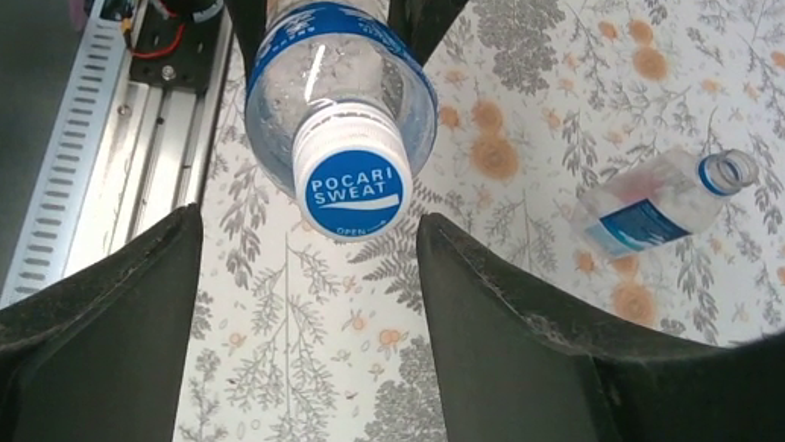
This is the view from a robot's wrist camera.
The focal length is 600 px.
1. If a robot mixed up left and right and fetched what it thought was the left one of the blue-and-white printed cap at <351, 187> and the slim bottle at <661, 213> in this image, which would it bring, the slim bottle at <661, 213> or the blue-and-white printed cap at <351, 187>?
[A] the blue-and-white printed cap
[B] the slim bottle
B
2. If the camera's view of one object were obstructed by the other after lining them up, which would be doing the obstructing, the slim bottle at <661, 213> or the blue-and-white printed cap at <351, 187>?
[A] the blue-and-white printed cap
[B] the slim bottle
A
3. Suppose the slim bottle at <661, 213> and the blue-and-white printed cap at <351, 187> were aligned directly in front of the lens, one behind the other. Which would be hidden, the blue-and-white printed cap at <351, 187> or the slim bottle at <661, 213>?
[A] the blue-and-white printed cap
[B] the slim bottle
B
